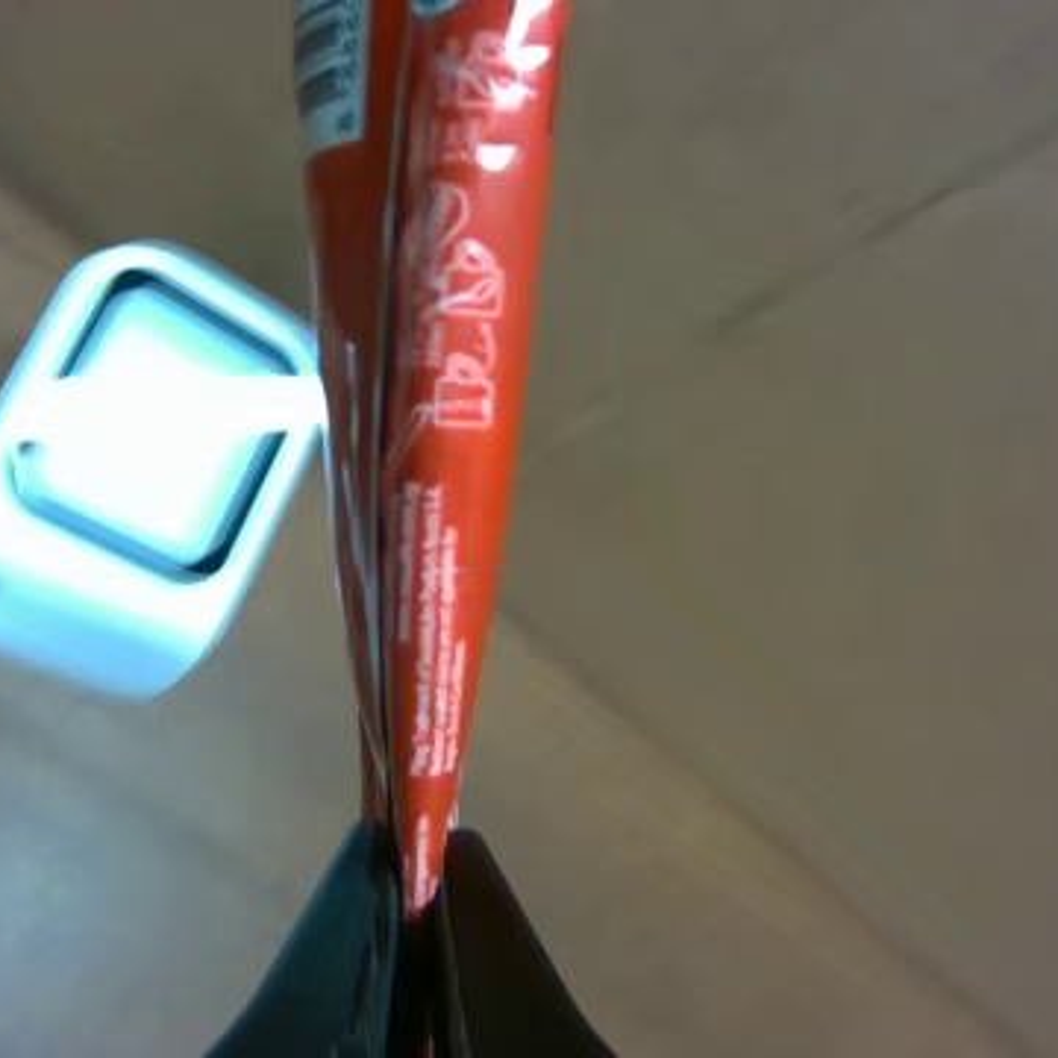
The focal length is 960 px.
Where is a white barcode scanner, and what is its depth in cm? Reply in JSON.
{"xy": [119, 468], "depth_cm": 28.8}
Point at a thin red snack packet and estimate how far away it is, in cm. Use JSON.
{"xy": [430, 383], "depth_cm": 8.0}
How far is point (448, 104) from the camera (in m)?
0.078
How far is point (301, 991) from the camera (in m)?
0.062
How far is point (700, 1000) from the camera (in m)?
0.422
